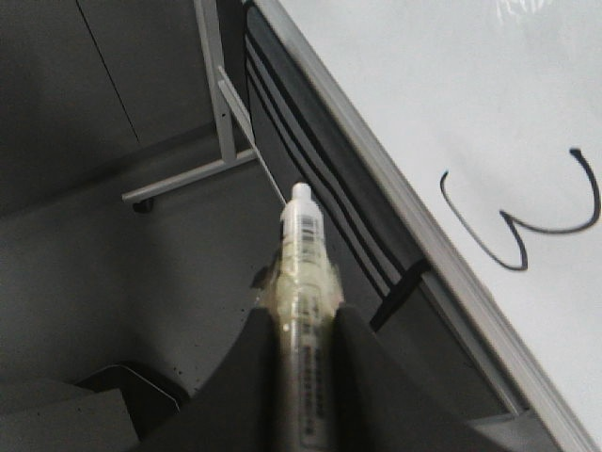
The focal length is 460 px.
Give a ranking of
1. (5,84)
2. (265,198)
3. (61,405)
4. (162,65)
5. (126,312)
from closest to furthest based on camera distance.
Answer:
1. (61,405)
2. (5,84)
3. (162,65)
4. (126,312)
5. (265,198)

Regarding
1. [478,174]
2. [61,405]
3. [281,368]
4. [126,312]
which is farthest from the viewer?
[126,312]

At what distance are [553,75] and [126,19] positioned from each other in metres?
0.780

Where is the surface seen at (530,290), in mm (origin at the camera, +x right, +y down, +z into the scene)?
(133, 44, 272)

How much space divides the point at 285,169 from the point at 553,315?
460mm

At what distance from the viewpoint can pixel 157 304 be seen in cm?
111.7

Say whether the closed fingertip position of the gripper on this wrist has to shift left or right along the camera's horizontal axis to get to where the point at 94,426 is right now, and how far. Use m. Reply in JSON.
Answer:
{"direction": "left", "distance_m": 0.322}

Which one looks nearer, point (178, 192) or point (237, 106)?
point (237, 106)

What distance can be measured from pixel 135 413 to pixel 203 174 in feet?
1.964

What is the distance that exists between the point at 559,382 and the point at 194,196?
108.7 cm

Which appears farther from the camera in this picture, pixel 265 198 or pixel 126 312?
pixel 265 198

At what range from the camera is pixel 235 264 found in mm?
1170

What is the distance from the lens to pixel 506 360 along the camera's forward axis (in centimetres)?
28.3

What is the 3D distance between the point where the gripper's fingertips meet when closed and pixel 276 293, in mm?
15

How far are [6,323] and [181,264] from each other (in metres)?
0.410

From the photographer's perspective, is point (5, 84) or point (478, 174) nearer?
point (478, 174)

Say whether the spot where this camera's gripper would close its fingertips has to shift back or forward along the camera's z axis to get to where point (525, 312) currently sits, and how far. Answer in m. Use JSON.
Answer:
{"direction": "forward", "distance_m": 0.159}

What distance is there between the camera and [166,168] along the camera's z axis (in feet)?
4.030

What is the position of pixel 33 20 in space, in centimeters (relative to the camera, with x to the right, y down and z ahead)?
(-44.2, -31.8, 75.5)

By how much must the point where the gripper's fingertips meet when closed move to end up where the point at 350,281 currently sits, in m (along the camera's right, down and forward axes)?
(0.058, 0.052, 0.478)

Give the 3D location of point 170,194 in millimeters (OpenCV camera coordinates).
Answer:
(-362, -59, 1247)

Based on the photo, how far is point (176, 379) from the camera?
3.410 ft

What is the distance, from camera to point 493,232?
28.6 cm

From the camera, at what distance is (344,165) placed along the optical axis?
1.552 feet

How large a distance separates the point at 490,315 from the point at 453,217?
0.065 metres

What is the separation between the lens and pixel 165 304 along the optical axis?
1.118 meters

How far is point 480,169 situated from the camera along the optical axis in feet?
0.950
